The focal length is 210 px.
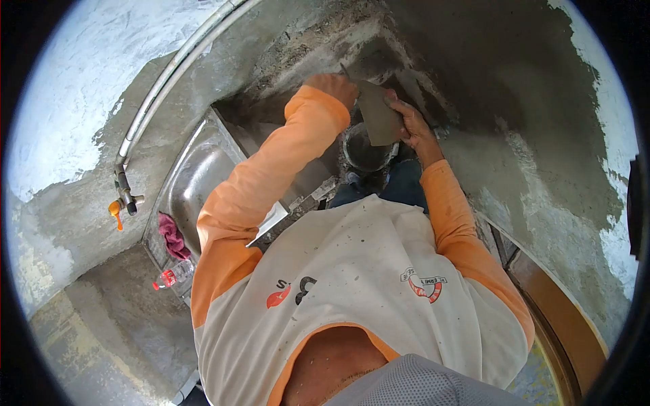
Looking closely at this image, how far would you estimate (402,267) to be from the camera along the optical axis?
0.246 meters

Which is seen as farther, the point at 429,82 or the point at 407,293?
the point at 429,82

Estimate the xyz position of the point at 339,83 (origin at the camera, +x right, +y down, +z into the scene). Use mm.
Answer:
(20, -187, 275)

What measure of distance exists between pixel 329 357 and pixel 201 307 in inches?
6.78

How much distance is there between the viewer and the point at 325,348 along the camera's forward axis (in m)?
0.173

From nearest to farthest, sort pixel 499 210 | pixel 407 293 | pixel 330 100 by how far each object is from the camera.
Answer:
pixel 407 293 → pixel 330 100 → pixel 499 210

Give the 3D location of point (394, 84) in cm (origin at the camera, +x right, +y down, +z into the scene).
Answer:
(40.5, -73.2, 104.0)

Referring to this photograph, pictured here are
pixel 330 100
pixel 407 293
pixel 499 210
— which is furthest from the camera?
pixel 499 210

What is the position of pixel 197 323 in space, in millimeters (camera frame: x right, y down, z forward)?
(-165, 148, 198)

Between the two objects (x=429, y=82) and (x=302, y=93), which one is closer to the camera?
(x=302, y=93)

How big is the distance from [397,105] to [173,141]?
2.327 feet

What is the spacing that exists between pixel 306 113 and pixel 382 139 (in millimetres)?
229

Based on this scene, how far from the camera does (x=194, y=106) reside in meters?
0.495

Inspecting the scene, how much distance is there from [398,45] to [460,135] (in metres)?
0.482

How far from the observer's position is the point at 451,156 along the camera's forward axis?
1.051 m

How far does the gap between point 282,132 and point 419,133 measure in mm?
323

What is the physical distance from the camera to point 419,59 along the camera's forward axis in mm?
599

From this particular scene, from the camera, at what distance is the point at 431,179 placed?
1.395 ft

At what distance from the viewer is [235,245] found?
0.890 ft

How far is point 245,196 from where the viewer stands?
0.923ft

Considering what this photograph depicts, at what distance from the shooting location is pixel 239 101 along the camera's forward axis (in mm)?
655

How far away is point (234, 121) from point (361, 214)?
0.597 metres
